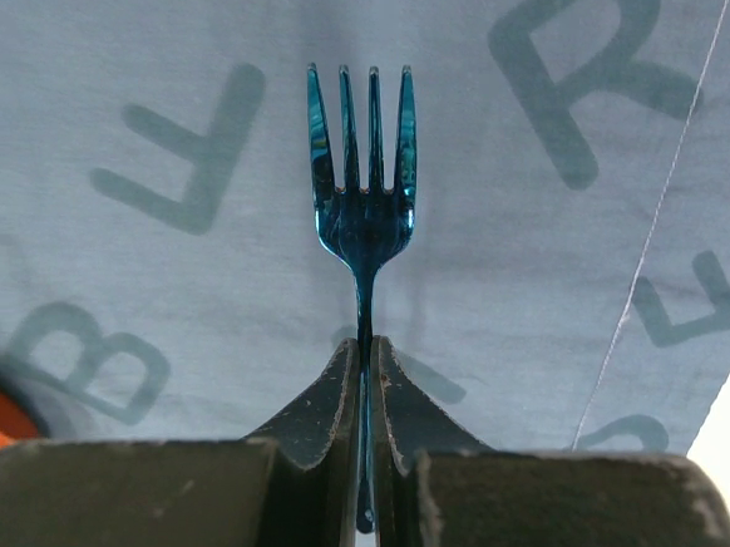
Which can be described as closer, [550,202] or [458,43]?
[458,43]

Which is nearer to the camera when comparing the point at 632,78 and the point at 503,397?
the point at 632,78

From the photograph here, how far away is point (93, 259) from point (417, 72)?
4.82 inches

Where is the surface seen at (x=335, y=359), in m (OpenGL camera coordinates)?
(-0.007, -0.022, -0.123)

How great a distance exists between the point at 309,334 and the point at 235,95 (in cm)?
8.7

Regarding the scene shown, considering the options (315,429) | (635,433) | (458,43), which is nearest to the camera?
(315,429)

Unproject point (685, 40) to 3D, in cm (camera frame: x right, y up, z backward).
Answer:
(8.8, 6.4, -13.2)

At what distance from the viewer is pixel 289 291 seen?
0.174 metres

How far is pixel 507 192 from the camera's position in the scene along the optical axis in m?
0.155

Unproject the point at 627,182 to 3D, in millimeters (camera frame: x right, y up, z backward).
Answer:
(83, 29, -152)

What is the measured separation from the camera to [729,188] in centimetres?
15.3

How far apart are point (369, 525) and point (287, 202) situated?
96 millimetres

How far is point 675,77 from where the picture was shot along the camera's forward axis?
0.448 feet

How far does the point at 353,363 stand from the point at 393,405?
2.9 cm

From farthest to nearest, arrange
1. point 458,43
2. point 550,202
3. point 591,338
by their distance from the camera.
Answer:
point 591,338, point 550,202, point 458,43

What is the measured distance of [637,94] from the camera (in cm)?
13.9

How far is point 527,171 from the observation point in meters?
0.151

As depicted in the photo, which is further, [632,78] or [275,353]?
[275,353]

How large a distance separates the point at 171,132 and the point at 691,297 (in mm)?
185

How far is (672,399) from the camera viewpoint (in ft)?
0.657

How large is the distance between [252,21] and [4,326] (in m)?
0.144

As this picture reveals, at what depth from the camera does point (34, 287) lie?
17.4cm

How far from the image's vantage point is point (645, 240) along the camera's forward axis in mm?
162
